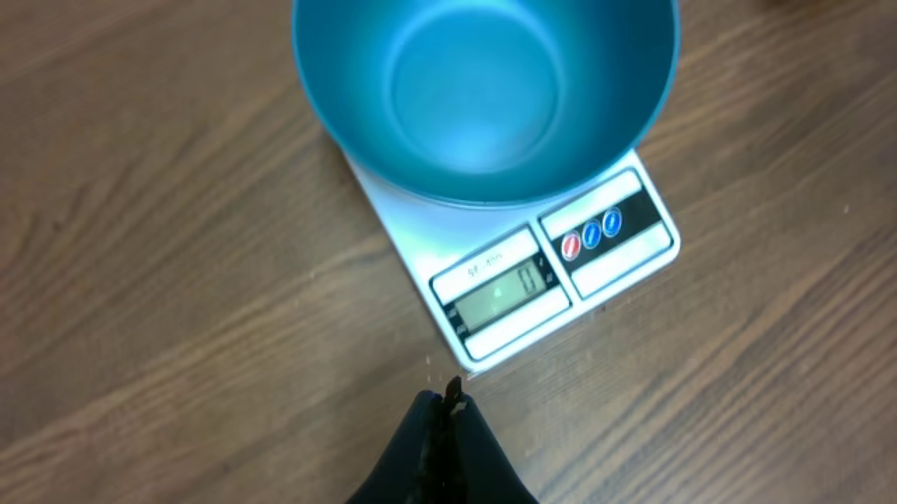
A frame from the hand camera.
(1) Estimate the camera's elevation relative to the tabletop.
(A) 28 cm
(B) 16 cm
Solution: A
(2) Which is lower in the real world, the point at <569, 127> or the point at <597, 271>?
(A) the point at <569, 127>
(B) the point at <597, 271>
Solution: B
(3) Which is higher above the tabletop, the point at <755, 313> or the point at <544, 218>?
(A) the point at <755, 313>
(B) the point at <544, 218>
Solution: B
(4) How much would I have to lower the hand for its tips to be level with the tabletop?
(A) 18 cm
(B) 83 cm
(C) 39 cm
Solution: A
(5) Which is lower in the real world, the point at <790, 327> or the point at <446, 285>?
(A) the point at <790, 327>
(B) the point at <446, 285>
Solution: A
